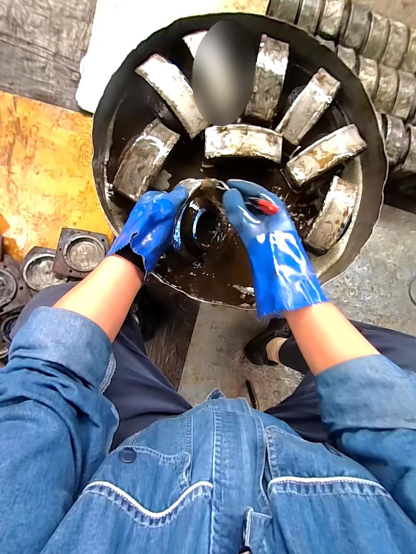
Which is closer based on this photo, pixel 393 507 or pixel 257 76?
pixel 393 507

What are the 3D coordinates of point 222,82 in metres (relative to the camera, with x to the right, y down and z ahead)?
(0.028, -0.371, 0.465)

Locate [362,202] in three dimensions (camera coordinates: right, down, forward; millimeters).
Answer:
(362, -175, 570)

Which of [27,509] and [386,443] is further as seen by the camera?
[386,443]

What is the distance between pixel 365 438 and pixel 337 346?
0.092 meters

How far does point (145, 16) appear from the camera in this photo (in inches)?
35.45

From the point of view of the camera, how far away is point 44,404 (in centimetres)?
21.8

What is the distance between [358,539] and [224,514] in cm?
9.7

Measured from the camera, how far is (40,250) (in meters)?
0.800

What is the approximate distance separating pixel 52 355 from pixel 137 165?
351 mm

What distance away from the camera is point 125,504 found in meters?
0.192

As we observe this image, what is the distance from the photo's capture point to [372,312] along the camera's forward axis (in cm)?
94.1

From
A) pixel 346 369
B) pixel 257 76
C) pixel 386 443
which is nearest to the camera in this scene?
pixel 386 443

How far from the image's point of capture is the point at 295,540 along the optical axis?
173 mm

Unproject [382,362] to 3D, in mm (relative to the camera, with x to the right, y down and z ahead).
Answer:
(195, 96, 273)

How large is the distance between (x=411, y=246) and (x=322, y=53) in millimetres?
777

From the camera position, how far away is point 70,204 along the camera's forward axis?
85.8 cm

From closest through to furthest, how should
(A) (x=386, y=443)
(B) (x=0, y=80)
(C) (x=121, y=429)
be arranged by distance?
(A) (x=386, y=443)
(C) (x=121, y=429)
(B) (x=0, y=80)

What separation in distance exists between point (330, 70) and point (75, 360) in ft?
2.336

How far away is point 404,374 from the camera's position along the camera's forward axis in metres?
0.261

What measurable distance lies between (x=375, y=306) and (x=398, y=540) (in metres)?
0.932

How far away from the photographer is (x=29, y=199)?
33.92 inches
